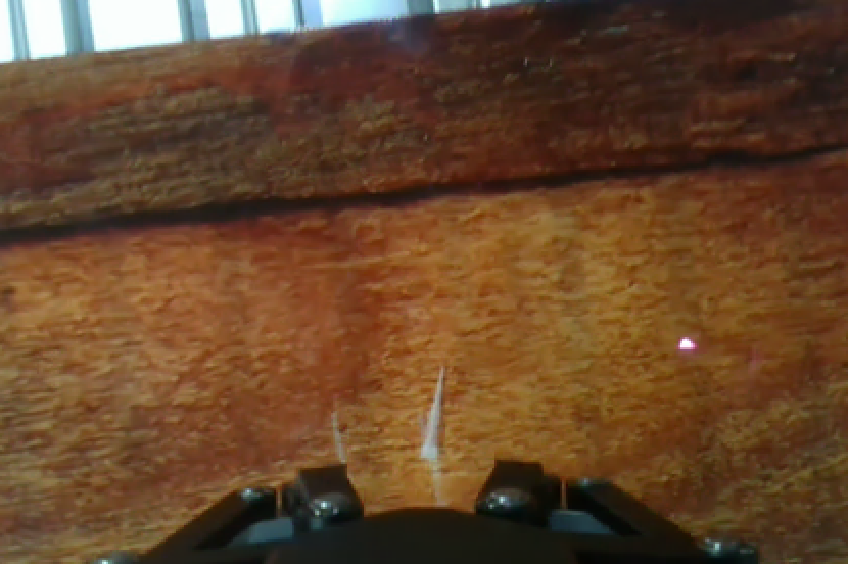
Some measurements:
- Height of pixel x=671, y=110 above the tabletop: 0.0 centimetres
